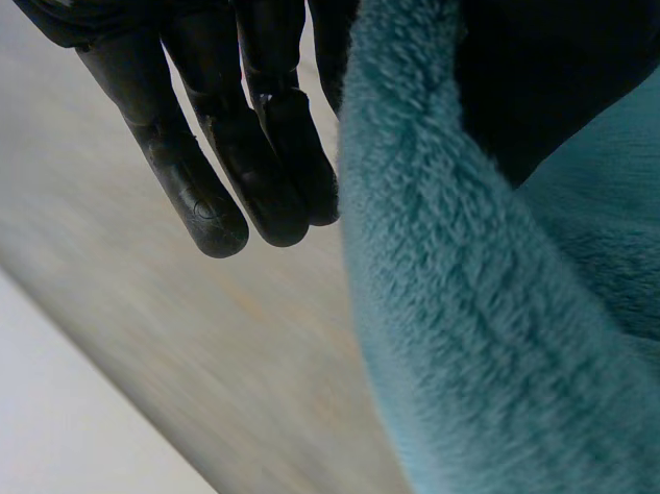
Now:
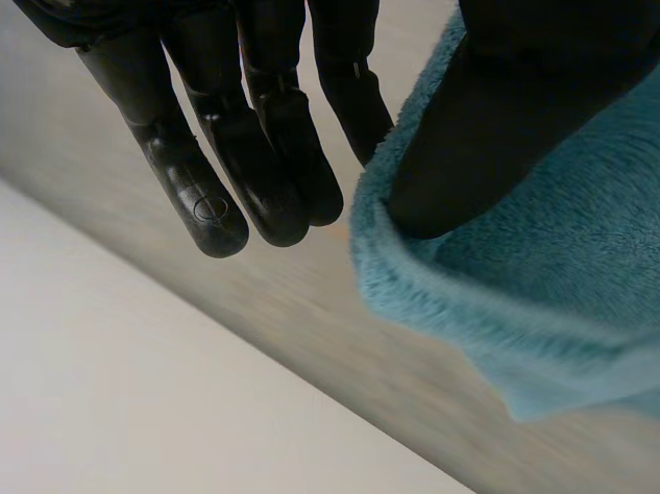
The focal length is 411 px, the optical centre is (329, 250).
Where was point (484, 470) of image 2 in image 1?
out of view
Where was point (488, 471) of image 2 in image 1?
out of view
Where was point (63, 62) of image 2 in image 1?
out of view
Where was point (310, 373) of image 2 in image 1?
[144, 411]
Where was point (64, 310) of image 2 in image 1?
out of view
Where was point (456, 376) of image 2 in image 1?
[288, 435]
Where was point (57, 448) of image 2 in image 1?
out of view
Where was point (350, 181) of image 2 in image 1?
hidden
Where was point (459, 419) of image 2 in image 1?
[282, 477]
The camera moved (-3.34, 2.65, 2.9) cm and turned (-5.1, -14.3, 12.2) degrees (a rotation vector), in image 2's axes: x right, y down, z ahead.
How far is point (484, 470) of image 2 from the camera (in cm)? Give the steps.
In image 1: out of view, so can't triangulate
Depth ≈ 52.8 cm
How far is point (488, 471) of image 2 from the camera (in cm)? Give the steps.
In image 1: out of view, so can't triangulate
Depth ≈ 52.6 cm
